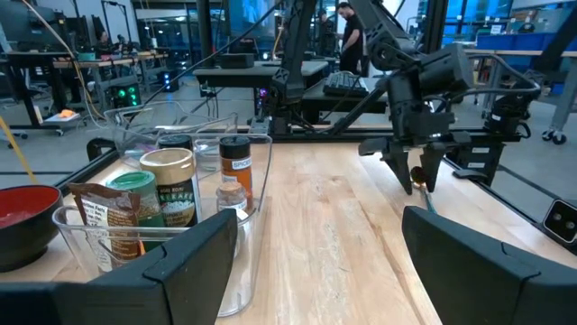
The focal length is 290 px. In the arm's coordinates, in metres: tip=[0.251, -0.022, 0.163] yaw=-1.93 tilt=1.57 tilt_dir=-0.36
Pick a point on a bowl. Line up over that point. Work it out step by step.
Bowl: at (29, 202)
Spot straight below the gripper: below the picture
Gap right in the picture ≈ -0.342 m
Gap up in the picture ≈ 0.229 m
Picture right, in the arm's axes = (cos(yaw), sin(yaw)) = (cos(-1.93), sin(-1.93)) = (-0.352, -0.936)
Picture up, in the arm's axes = (-sin(yaw), cos(yaw)) = (0.936, -0.352)
Move = gap right × picture right + gap up × picture up = -0.342 × (-0.352, -0.936) + 0.229 × (0.936, -0.352) = (0.335, 0.240) m
Goal = tip + move = (0.251, -0.022) + (0.335, 0.240) = (0.586, 0.218) m
Length of the move = √(0.335² + 0.240²) = 0.412 m
Lined up to begin with (within 0.02 m)? 0.412 ≥ 0.02, so no
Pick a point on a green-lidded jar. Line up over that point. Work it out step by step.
Green-lidded jar: at (137, 181)
Spot straight below the gripper: below the picture
Gap right in the picture ≈ -0.161 m
Gap up in the picture ≈ 0.165 m
Picture right, in the arm's axes = (cos(yaw), sin(yaw)) = (cos(-1.93), sin(-1.93)) = (-0.352, -0.936)
Picture up, in the arm's axes = (-sin(yaw), cos(yaw)) = (0.936, -0.352)
Move = gap right × picture right + gap up × picture up = -0.161 × (-0.352, -0.936) + 0.165 × (0.936, -0.352) = (0.211, 0.093) m
Goal = tip + move = (0.251, -0.022) + (0.211, 0.093) = (0.462, 0.071) m
Length of the move = √(0.211² + 0.093²) = 0.231 m
Lined up to begin with (within 0.02 m)? 0.231 ≥ 0.02, so no
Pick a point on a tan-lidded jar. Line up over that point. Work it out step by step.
Tan-lidded jar: at (169, 162)
Spot straight below the gripper: below the picture
Gap right in the picture ≈ -0.152 m
Gap up in the picture ≈ 0.221 m
Picture right, in the arm's axes = (cos(yaw), sin(yaw)) = (cos(-1.93), sin(-1.93)) = (-0.352, -0.936)
Picture up, in the arm's axes = (-sin(yaw), cos(yaw)) = (0.936, -0.352)
Move = gap right × picture right + gap up × picture up = -0.152 × (-0.352, -0.936) + 0.221 × (0.936, -0.352) = (0.260, 0.064) m
Goal = tip + move = (0.251, -0.022) + (0.260, 0.064) = (0.511, 0.042) m
Length of the move = √(0.260² + 0.064²) = 0.268 m
Lined up to begin with (within 0.02 m)? 0.268 ≥ 0.02, so no
